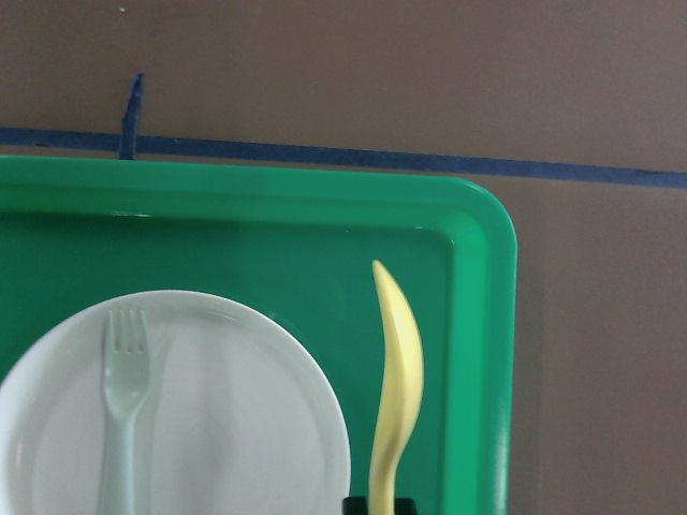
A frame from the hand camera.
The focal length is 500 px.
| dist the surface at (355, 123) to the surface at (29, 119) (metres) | 0.181 |
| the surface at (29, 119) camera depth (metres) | 0.275 |
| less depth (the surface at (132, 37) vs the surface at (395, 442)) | surface at (395, 442) |
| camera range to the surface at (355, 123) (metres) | 0.285 |
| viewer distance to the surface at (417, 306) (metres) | 0.283 |
